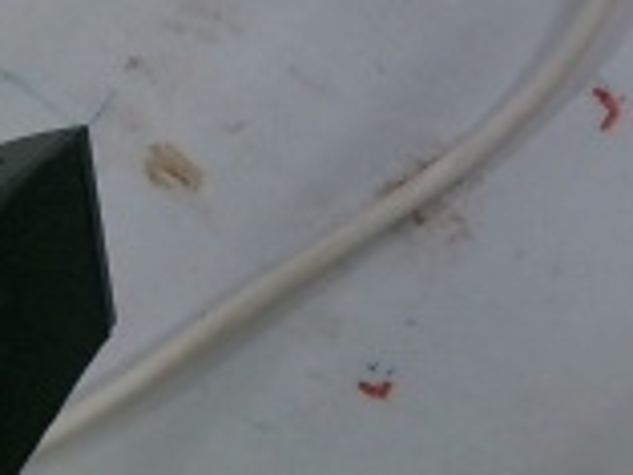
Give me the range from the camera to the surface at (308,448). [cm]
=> 24.7 centimetres
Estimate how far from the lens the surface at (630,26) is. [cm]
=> 20.7 centimetres
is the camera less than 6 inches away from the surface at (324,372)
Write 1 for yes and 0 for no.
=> 0
